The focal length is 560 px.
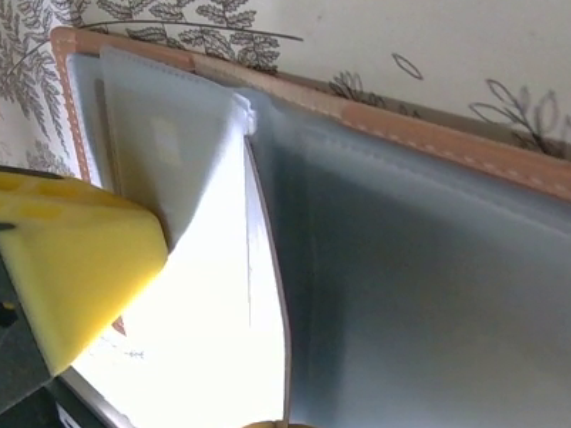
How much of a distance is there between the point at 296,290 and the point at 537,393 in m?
0.051

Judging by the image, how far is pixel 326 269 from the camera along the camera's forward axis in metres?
0.108

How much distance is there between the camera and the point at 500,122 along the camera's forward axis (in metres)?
0.077

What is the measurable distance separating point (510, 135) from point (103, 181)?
123 millimetres

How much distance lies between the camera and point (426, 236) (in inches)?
3.48

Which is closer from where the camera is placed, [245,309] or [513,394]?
[513,394]

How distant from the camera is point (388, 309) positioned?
100mm

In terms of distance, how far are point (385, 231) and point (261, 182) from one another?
29mm

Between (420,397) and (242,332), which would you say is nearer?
(420,397)

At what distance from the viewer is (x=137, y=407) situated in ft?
0.814

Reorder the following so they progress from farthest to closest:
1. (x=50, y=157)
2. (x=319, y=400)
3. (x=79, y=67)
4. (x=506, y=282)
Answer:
(x=50, y=157)
(x=79, y=67)
(x=319, y=400)
(x=506, y=282)

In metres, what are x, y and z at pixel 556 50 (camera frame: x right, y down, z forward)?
(0.033, -0.020, 0.068)

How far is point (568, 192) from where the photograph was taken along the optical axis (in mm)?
72

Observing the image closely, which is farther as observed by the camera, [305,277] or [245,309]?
[245,309]

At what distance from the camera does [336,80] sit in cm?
9.4

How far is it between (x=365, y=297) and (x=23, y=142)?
0.168 m

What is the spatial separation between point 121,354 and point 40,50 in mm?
127

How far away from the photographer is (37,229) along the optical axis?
0.116 m

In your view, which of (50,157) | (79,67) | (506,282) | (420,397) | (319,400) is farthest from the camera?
(50,157)

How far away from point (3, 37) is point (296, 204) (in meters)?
0.140

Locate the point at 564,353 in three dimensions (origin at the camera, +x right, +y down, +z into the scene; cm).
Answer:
(4.0, 2.0, 7.9)

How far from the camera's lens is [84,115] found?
159 mm

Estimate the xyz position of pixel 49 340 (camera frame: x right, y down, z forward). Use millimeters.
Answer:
(-52, 28, 119)
